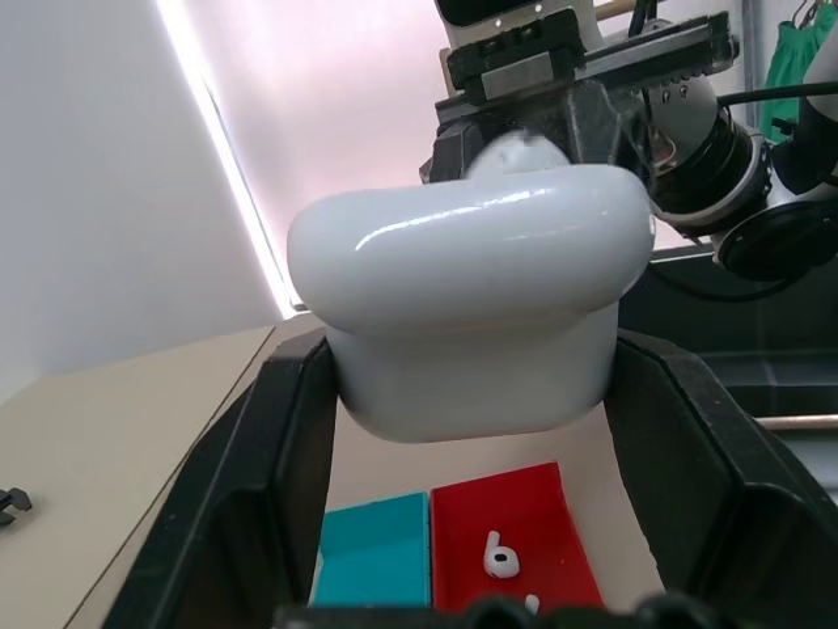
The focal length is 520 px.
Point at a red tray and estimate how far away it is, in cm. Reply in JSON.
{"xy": [519, 503], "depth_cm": 28.2}
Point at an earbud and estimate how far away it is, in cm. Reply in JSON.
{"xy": [502, 564], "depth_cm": 24.9}
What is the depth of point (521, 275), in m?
0.07
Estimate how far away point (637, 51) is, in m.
0.13
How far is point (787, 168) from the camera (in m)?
0.28
